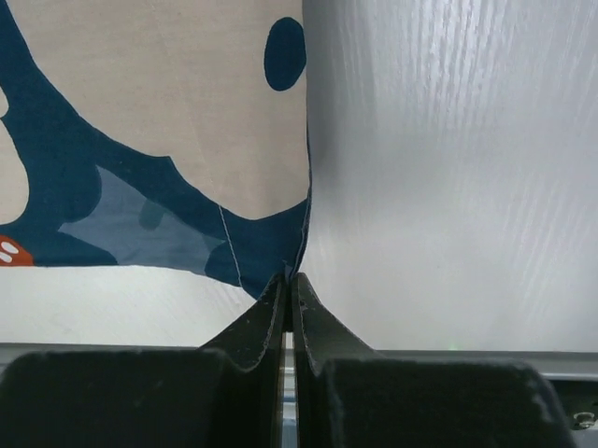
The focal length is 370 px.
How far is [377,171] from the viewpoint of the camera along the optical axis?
147 mm

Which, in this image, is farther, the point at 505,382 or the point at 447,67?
the point at 447,67

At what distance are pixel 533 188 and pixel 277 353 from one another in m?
0.130

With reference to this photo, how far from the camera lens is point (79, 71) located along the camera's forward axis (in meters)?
0.128

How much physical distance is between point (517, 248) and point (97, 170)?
0.194 meters

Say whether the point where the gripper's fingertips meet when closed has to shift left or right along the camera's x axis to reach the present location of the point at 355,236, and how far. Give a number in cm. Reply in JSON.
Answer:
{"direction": "right", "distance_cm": 3.1}

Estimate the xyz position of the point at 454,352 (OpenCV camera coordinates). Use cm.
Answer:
(10.5, 8.5, 24.6)

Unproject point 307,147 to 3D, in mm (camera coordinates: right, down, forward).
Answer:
(3, -30, 136)

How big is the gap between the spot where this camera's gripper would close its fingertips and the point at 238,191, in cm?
4.1

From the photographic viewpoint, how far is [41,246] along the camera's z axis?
200 mm

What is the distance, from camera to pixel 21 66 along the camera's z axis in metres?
0.130

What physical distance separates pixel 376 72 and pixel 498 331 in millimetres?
183

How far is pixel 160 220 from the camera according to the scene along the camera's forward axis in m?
0.173

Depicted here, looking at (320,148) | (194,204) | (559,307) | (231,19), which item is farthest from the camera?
(559,307)

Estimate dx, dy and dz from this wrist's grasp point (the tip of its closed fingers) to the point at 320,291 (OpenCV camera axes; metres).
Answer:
(0.016, 0.017, 0.062)

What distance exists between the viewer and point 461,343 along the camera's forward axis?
0.780 ft

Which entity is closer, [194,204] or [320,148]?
[320,148]

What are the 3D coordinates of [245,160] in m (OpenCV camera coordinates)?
(-0.021, -0.026, 0.142)

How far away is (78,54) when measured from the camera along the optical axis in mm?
124

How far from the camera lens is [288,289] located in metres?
0.122

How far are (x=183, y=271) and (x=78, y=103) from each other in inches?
4.06

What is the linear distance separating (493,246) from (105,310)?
0.249m

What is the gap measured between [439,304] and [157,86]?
18.0 centimetres

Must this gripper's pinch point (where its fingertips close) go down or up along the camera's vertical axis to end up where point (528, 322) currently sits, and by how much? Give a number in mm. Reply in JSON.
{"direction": "down", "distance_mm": 36}

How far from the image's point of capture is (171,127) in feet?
0.457

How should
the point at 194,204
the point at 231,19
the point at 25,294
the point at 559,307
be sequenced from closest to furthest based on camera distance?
the point at 231,19, the point at 194,204, the point at 559,307, the point at 25,294
